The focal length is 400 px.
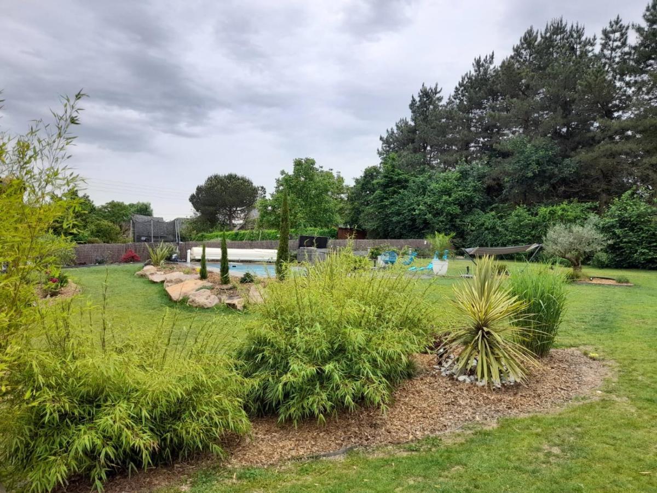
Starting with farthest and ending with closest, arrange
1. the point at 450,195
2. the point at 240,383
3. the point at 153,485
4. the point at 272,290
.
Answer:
the point at 450,195 → the point at 272,290 → the point at 240,383 → the point at 153,485

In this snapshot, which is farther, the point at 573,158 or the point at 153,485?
the point at 573,158

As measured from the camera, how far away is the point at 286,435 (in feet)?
11.0

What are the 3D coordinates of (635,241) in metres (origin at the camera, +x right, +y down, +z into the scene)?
(13.12, -0.22, 16.88)

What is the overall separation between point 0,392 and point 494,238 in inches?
975

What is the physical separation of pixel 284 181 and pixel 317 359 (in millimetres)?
24998

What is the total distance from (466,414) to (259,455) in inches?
73.4

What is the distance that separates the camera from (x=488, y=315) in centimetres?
425

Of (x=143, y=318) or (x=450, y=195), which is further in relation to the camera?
(x=450, y=195)

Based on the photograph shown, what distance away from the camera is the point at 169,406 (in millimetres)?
2902

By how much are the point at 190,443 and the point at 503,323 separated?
11.2 feet

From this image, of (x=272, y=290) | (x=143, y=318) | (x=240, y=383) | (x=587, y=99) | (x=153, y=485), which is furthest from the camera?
(x=587, y=99)

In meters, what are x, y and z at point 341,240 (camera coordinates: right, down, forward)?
(0.76, -0.34, 23.20)

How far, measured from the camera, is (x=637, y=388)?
4020mm

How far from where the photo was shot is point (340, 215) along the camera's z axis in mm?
32312

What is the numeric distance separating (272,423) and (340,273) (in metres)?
1.83

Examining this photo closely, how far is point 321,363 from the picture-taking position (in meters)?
3.54

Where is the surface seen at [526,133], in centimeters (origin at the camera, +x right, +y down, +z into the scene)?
(1285, -728, 2559)

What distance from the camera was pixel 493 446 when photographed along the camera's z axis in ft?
9.94

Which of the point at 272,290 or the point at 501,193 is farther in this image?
the point at 501,193

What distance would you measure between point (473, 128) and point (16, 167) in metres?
31.7

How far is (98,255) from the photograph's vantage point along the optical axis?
63.3ft

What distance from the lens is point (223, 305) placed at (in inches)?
329
